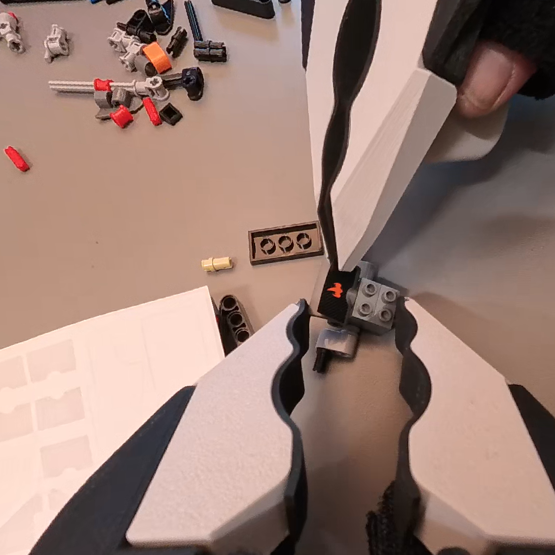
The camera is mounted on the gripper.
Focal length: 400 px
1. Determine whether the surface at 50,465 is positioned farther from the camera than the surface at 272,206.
Nope.
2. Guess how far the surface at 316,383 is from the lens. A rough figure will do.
Roughly 0.15 meters.
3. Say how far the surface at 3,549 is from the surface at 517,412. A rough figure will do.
Roughly 0.19 meters.
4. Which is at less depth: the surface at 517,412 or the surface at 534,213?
The surface at 517,412.
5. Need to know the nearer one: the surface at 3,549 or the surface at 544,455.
The surface at 544,455.
